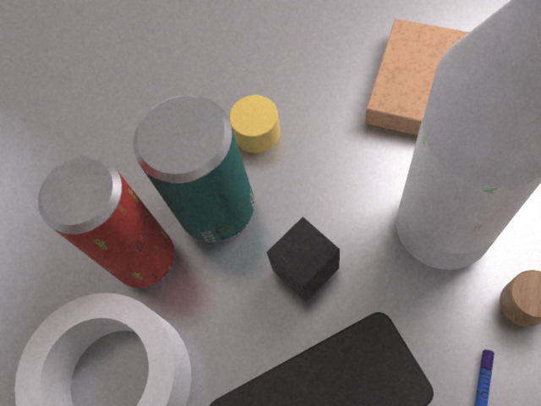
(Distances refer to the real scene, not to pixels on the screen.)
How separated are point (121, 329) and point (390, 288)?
211 mm

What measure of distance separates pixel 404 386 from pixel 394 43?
28.8 cm

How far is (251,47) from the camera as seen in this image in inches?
21.14

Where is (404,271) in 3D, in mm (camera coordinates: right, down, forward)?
(104, 54, 434)

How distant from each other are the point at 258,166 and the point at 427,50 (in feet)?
0.586

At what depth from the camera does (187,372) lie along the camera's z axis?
0.409m

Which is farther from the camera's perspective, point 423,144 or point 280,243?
point 280,243

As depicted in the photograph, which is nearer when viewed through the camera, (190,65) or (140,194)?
(140,194)

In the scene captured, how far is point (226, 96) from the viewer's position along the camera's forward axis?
517mm

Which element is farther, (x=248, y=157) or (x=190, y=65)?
(x=190, y=65)

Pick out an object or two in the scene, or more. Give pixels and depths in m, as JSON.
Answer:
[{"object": "can", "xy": [106, 221], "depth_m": 0.335}, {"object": "cylinder", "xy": [255, 123], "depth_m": 0.468}, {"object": "block", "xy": [304, 259], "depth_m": 0.398}]

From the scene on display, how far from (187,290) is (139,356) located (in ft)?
0.202

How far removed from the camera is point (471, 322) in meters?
0.414

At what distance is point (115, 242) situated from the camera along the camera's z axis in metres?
0.360

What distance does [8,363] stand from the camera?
1.438ft

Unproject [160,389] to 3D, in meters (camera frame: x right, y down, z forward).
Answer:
(-0.073, 0.124, 0.371)

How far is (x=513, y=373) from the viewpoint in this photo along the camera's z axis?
0.397m

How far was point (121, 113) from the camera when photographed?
1.713ft
